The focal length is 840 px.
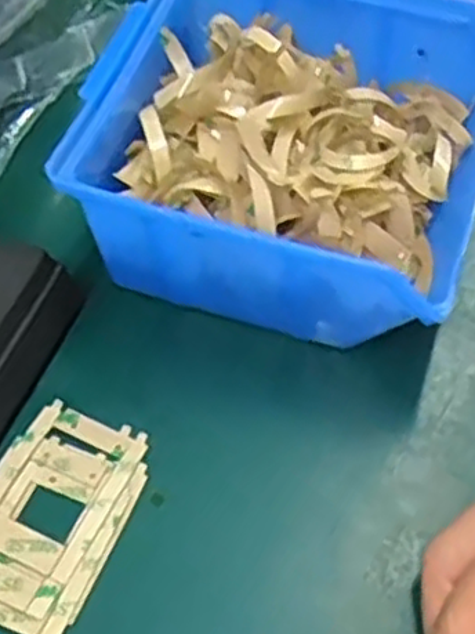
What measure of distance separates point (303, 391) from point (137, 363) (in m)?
0.06

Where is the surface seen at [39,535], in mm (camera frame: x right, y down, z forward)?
(-63, 70, 270)

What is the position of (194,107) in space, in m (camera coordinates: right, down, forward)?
(-0.014, -0.070, 0.284)

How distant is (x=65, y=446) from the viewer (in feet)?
0.93

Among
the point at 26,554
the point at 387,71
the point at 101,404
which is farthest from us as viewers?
the point at 387,71

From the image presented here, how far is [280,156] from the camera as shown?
0.28 meters

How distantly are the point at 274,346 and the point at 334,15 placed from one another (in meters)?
0.12

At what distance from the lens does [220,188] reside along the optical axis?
279 millimetres

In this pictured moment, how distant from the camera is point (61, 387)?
0.969ft

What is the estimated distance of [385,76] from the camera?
32.6 cm

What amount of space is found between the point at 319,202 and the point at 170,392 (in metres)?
0.09

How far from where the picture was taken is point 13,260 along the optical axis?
28.5 cm

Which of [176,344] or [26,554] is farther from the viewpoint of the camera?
[176,344]

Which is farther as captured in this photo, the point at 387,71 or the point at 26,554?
the point at 387,71

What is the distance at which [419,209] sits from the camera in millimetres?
290

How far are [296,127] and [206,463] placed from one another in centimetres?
11.9

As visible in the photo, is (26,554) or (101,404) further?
(101,404)

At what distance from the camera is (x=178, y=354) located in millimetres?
304

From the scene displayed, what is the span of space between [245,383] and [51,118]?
0.417ft

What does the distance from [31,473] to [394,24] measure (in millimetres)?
204

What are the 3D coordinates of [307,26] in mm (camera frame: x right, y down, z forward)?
(27, -110, 322)

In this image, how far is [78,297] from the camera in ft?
0.99

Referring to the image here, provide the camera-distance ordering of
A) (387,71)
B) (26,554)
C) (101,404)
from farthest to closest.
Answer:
(387,71) > (101,404) > (26,554)
